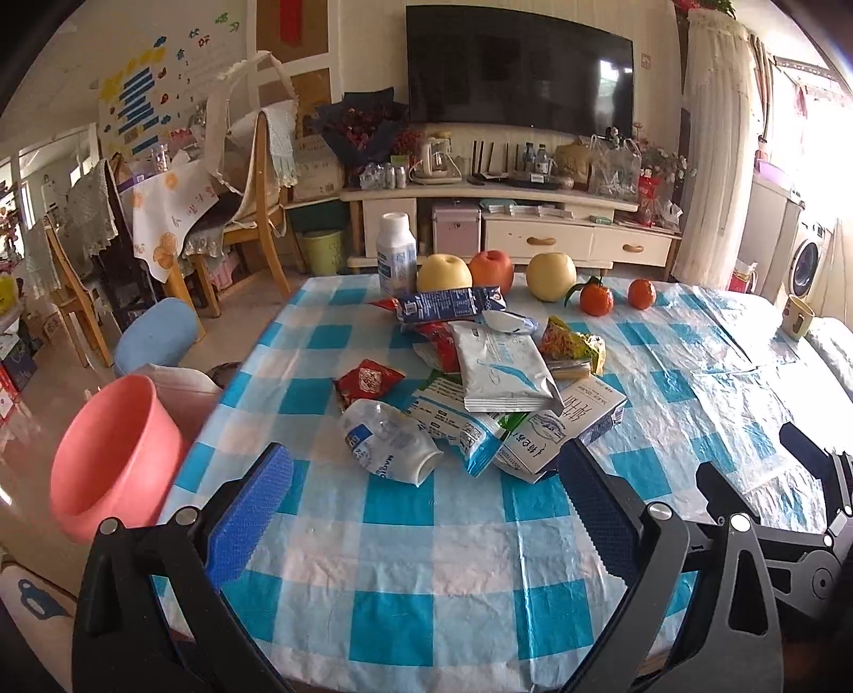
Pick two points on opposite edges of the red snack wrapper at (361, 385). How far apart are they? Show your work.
True span ≈ 5.9 cm
Edge pixels: (341, 398), (389, 368)
Span in pixels = √((389 − 341)² + (398 − 368)²) = 57 px
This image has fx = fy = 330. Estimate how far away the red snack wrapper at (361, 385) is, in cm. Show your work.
Depth = focal length × true span ÷ span in pixels = 330 × 5.9 ÷ 57 = 34.2 cm
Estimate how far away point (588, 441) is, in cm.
27.7
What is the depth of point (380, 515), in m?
0.236
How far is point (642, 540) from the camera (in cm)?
5.8
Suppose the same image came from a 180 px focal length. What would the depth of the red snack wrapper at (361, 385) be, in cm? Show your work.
Depth = focal length × true span ÷ span in pixels = 180 × 5.9 ÷ 57 = 18.6 cm
